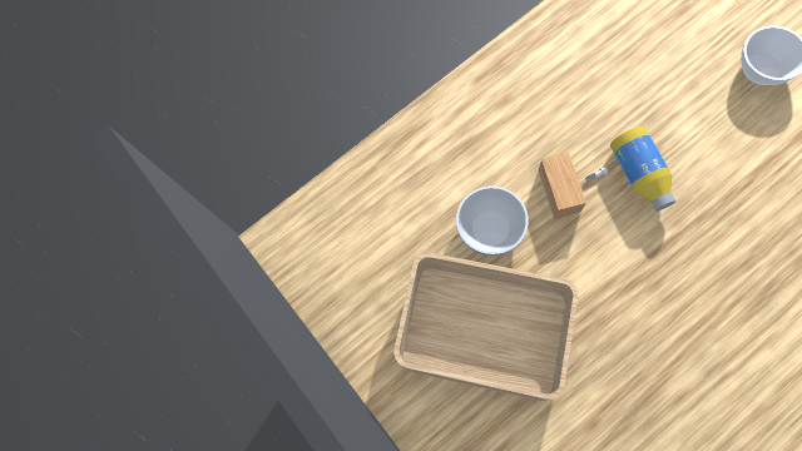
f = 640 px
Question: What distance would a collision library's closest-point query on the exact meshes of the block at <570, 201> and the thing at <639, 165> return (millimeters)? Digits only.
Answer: 65

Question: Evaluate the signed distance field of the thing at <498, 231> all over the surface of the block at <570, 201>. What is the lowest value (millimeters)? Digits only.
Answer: 43

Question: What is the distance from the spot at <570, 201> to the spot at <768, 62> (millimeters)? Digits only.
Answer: 390

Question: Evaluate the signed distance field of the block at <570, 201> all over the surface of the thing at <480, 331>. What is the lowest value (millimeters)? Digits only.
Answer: 102

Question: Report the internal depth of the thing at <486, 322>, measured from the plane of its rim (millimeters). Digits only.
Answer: 66

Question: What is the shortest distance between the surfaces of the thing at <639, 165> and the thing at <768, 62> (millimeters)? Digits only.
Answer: 174

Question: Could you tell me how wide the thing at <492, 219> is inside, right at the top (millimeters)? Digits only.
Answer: 93

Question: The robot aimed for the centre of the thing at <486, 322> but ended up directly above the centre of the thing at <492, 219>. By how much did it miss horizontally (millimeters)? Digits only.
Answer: 147

